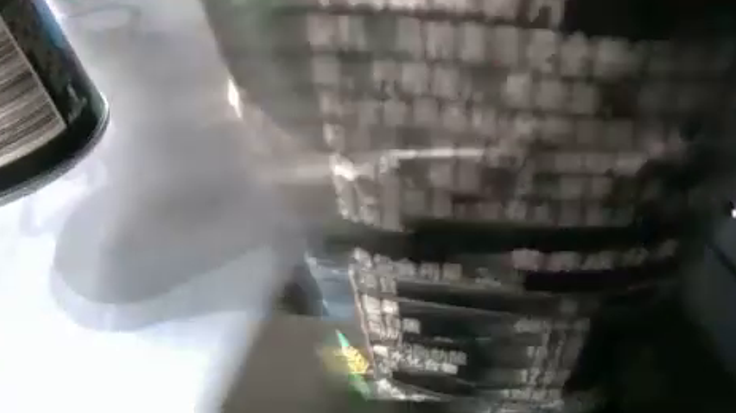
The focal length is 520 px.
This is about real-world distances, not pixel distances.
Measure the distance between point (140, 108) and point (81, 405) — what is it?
0.155 m

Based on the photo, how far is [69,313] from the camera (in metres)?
0.210

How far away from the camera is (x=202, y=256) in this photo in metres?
0.219

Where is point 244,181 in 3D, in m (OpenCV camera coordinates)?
(-0.055, -0.012, 0.243)

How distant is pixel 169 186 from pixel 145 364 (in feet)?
0.280

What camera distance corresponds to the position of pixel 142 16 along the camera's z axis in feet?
1.114

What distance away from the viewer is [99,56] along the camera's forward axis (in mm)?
318

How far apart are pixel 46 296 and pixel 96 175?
0.212ft

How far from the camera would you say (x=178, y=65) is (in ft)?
0.993

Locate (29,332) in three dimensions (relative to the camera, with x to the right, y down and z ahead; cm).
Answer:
(-12.4, 4.6, 20.7)

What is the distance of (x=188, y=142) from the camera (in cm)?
26.3

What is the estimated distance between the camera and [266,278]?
0.678 ft

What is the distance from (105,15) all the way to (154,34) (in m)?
0.049

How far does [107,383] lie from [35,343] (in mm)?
36

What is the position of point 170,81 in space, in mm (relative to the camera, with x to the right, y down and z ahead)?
(-108, -69, 294)

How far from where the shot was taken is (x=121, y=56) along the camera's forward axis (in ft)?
1.035

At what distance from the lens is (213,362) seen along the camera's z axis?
189 mm

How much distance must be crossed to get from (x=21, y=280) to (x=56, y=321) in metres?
0.030
